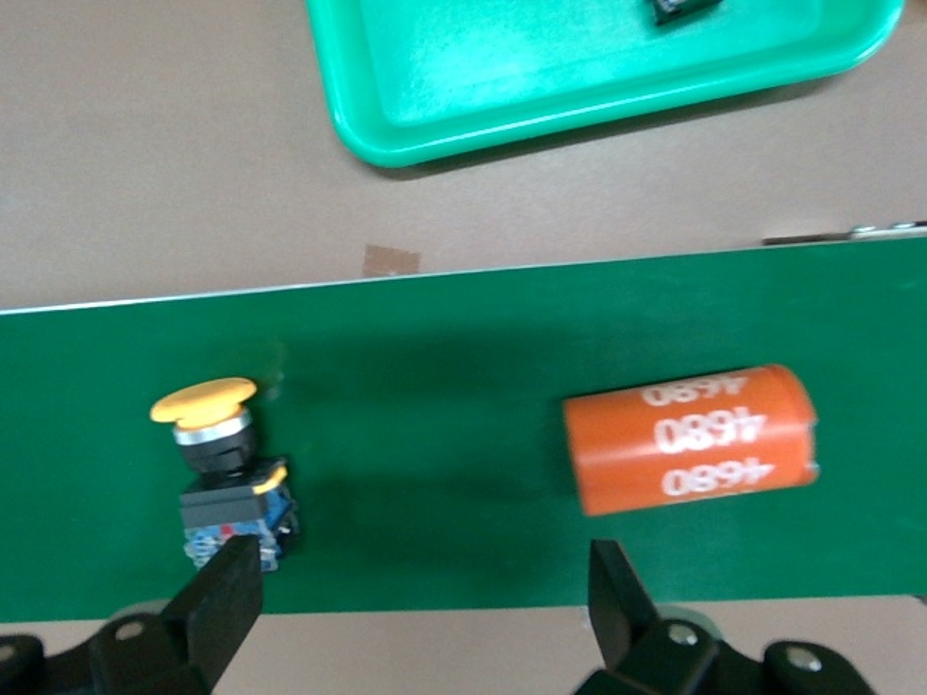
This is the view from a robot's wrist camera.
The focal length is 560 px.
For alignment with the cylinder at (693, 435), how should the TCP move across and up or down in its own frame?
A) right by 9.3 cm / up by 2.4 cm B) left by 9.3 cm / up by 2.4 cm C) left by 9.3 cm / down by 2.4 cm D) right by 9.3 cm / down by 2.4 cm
A
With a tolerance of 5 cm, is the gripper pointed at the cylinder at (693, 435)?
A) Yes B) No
B
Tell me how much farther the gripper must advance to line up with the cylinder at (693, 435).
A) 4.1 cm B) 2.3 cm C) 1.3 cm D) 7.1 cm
A
